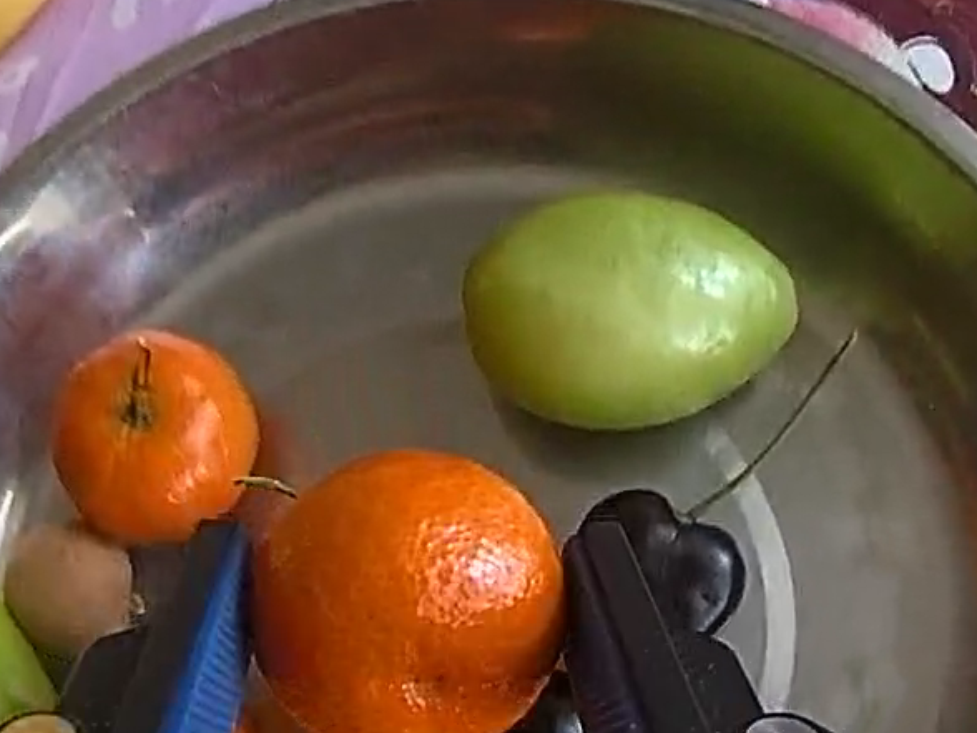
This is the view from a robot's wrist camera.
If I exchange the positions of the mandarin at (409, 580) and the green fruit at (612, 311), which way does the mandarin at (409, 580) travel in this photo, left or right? right
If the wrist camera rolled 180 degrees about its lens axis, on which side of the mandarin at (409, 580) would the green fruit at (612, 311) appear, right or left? left
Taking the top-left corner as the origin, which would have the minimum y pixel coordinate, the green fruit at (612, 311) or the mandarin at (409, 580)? the green fruit
